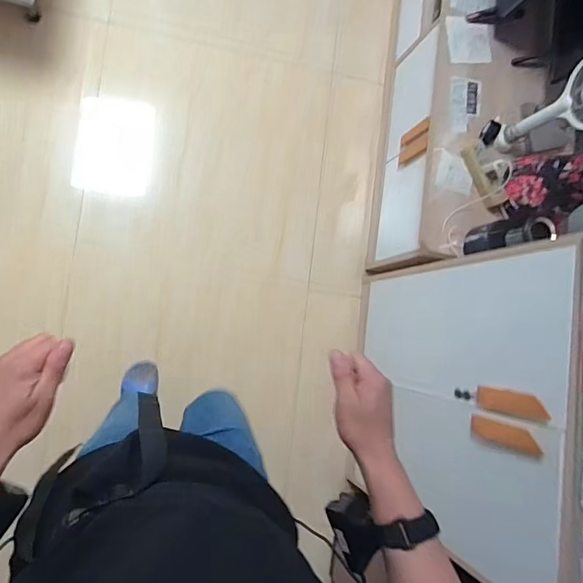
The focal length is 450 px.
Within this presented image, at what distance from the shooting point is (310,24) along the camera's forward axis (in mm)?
1601

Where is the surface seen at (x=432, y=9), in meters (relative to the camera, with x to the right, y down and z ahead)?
(0.409, -0.849, 1.460)

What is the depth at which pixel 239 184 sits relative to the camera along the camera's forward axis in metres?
1.500

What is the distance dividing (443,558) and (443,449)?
2.307ft

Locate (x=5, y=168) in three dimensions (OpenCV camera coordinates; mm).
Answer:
(-909, -389, 1304)

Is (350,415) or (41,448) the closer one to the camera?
(350,415)

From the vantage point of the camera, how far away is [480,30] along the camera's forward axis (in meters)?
1.349

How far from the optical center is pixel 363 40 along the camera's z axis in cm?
167.0

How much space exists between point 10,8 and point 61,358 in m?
1.492

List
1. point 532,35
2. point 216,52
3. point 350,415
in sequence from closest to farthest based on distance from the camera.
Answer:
1. point 350,415
2. point 532,35
3. point 216,52

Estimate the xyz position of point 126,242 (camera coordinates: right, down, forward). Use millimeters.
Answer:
(-537, -154, 1374)

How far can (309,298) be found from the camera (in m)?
1.619

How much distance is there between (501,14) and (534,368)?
0.978m

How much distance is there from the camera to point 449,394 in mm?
1118

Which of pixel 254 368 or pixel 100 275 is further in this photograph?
pixel 254 368

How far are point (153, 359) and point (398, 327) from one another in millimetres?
755

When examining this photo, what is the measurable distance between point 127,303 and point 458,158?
3.446 feet

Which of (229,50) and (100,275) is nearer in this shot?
(100,275)

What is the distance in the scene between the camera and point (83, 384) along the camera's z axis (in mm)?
1303

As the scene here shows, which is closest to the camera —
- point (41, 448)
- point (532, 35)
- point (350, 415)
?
point (350, 415)

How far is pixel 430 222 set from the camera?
131.6 cm

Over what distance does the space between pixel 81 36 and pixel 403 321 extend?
135.6cm

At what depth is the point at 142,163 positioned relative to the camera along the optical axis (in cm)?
143.1
